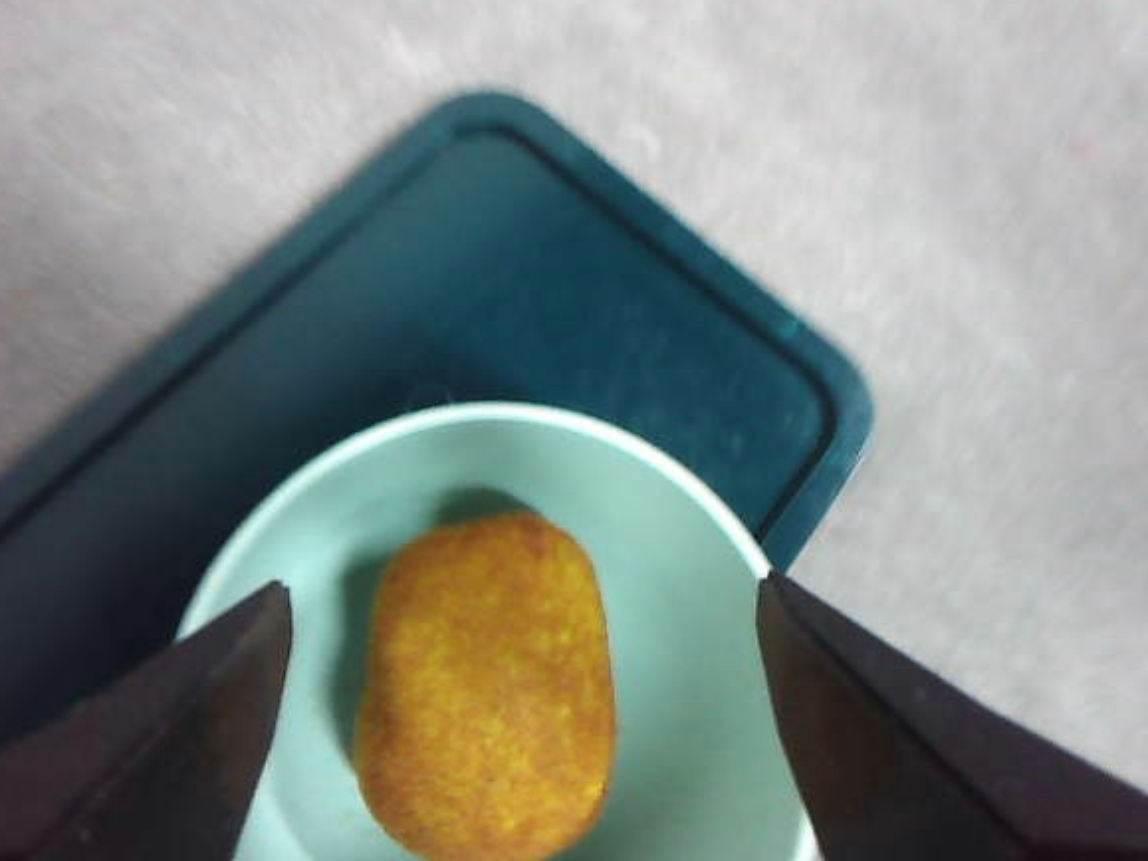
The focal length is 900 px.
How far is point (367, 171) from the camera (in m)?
0.263
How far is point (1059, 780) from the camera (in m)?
0.074
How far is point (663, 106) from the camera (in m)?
0.298
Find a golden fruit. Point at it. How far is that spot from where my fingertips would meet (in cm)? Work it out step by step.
Where the fingertips would meet: at (536, 602), depth ≈ 12.3 cm
Golden fruit: at (488, 685), depth ≈ 18.4 cm
Forward = object depth - fingertip depth = 18.4 - 12.3 = 6.1 cm
Right of the fingertips ≈ -0.9 cm
Down from the fingertips ≈ 3.1 cm
Total distance = sqrt(forward^2 + right^2 + down^2) = sqrt(6.1^2 + (-0.9)^2 + 3.1^2) = 6.9 cm
